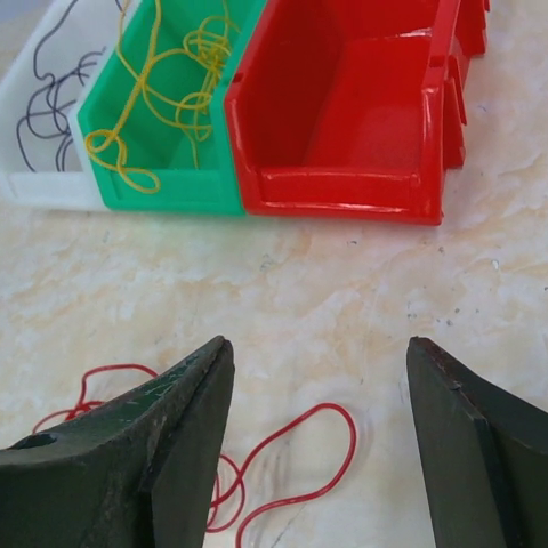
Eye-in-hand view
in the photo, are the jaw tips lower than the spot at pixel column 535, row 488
no

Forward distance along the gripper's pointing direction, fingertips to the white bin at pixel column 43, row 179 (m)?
0.220

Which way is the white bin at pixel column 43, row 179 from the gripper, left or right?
left

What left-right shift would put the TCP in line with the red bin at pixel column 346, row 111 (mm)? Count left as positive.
-13

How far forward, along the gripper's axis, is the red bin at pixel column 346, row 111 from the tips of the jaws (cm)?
23.1

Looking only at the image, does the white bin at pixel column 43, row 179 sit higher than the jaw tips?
yes

